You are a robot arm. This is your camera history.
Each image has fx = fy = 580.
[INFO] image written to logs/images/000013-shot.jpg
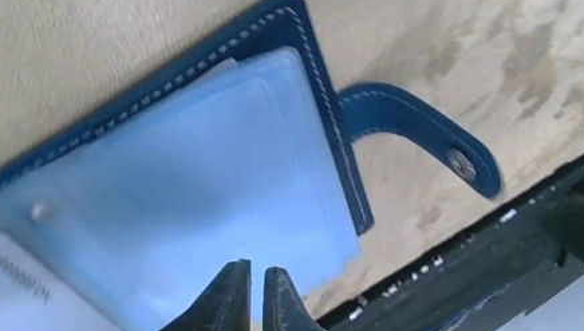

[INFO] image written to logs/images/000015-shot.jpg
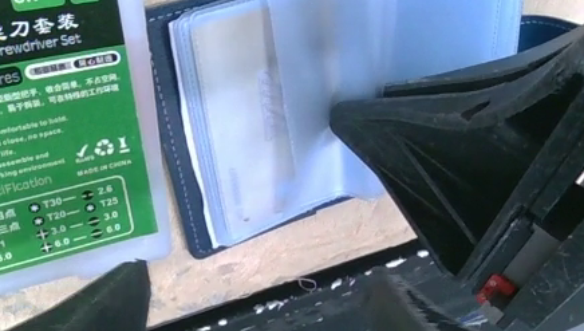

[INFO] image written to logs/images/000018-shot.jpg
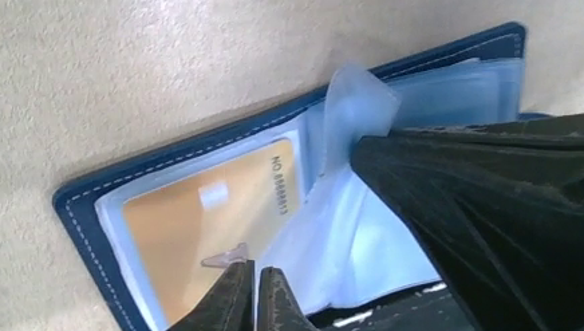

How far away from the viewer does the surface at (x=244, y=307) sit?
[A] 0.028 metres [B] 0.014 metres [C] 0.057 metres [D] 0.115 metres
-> D
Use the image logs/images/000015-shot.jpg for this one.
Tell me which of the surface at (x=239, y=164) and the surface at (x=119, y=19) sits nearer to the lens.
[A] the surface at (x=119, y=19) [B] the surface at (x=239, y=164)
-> A
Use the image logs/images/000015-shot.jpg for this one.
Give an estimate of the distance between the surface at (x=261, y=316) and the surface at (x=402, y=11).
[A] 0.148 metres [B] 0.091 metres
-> A
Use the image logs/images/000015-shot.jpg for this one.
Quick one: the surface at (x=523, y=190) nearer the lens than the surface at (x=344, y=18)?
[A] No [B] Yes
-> B
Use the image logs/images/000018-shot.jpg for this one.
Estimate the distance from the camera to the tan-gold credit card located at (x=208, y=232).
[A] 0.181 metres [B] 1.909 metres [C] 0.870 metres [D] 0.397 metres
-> A
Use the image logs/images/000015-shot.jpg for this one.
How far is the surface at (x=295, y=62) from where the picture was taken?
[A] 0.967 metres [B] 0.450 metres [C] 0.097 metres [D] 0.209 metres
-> D
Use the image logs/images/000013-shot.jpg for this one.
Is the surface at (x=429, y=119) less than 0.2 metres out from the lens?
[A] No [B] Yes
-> B
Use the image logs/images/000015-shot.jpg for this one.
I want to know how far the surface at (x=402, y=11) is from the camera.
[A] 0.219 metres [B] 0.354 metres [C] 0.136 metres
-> A
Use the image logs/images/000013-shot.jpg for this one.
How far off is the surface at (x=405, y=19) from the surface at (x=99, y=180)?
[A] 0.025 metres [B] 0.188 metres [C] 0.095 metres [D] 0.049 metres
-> C
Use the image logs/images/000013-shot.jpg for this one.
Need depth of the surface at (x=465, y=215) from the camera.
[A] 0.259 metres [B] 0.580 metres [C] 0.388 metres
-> A
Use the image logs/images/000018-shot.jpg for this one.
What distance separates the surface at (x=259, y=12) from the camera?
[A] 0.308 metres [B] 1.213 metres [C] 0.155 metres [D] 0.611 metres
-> C
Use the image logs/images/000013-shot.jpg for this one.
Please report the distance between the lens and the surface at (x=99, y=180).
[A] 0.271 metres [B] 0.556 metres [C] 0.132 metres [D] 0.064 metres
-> C
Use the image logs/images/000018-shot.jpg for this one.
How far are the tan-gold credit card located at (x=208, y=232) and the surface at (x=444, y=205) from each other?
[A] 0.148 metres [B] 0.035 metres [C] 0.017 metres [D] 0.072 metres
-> D
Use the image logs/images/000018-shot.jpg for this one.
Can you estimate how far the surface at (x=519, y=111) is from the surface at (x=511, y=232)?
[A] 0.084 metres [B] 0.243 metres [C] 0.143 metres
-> A
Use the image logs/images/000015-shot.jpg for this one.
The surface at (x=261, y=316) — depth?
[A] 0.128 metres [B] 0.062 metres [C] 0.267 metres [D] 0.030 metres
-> C
